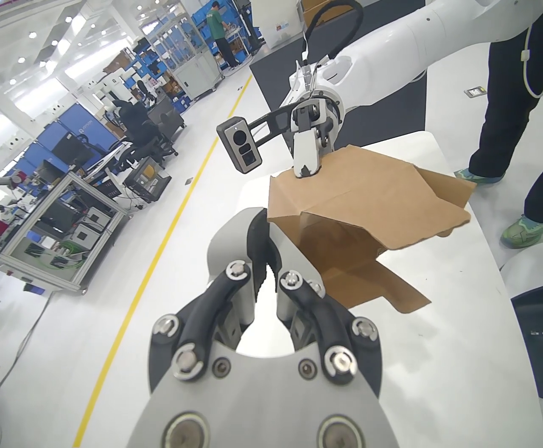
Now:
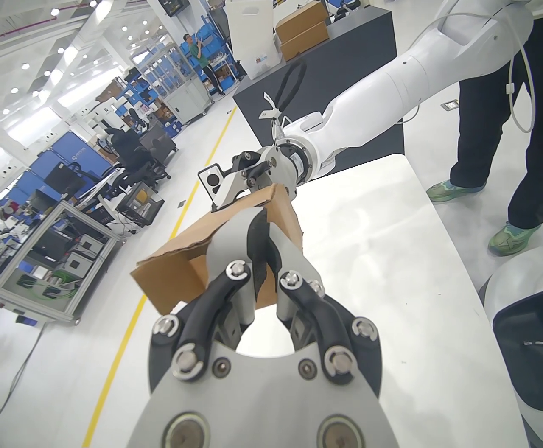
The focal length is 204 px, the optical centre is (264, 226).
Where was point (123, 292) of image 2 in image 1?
[129, 265]
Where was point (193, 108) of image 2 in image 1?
[203, 83]
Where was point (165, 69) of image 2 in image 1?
[175, 41]
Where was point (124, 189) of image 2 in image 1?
[132, 163]
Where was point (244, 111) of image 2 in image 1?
[259, 82]
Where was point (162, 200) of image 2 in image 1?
[169, 176]
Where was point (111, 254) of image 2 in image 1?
[118, 228]
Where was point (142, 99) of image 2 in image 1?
[150, 72]
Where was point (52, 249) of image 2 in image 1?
[60, 220]
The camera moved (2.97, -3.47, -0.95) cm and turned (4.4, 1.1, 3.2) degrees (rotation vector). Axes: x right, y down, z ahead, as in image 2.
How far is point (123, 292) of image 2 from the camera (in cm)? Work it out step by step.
Same point in image 1: (129, 265)
Lens distortion: too large to triangulate
Depth ~ 208.2 cm
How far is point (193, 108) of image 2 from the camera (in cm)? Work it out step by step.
Same point in image 1: (203, 83)
Lens distortion: small
With the camera's turn undone = (203, 83) rotated by (-4.4, -1.1, -3.2) degrees = (195, 108)
Shift in x = 195 - 193 = 2 px, too small to triangulate
Depth ~ 537.4 cm
